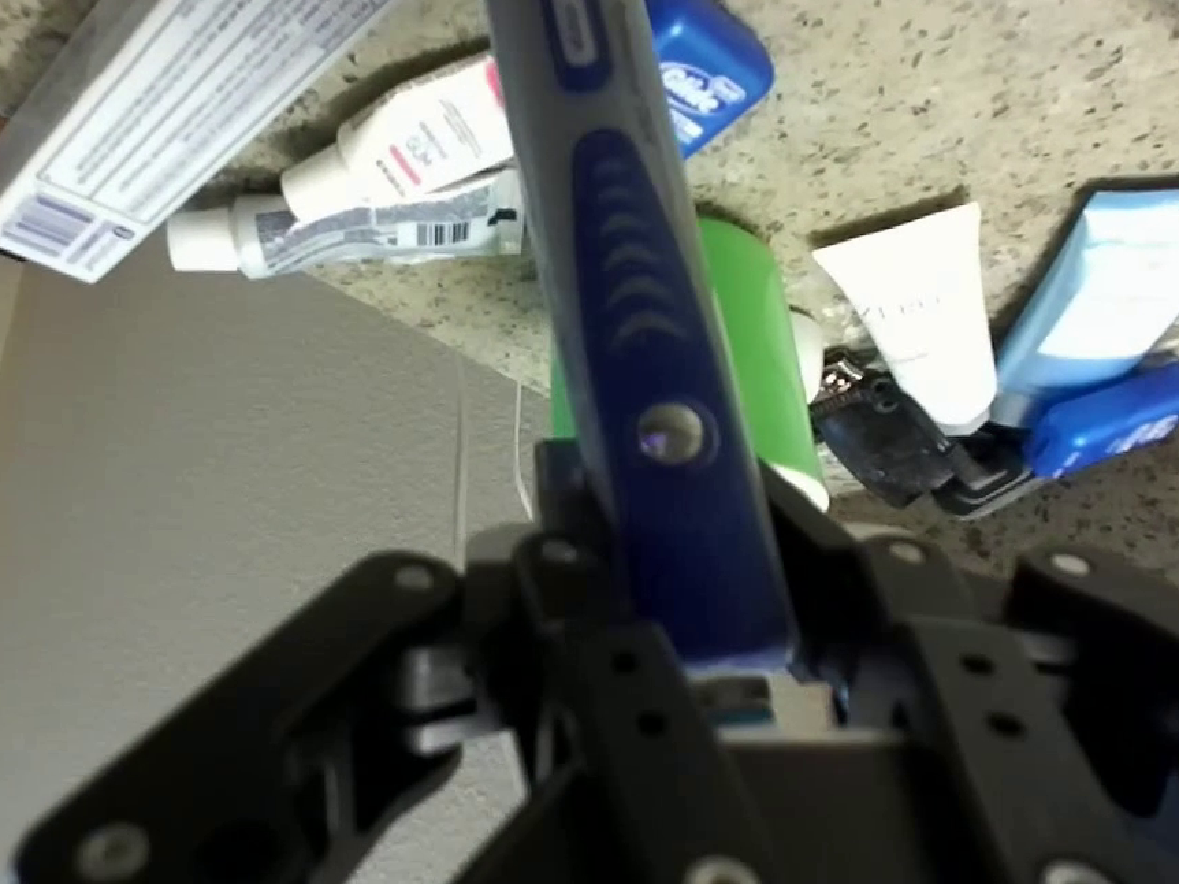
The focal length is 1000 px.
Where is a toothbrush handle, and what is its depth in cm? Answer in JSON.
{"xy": [670, 468], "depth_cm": 13.6}
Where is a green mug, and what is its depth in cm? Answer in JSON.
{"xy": [737, 256], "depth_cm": 27.1}
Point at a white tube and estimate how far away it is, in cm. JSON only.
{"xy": [902, 270], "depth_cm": 29.9}
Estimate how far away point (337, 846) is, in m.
0.098
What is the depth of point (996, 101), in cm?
24.8
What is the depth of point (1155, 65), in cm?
23.6
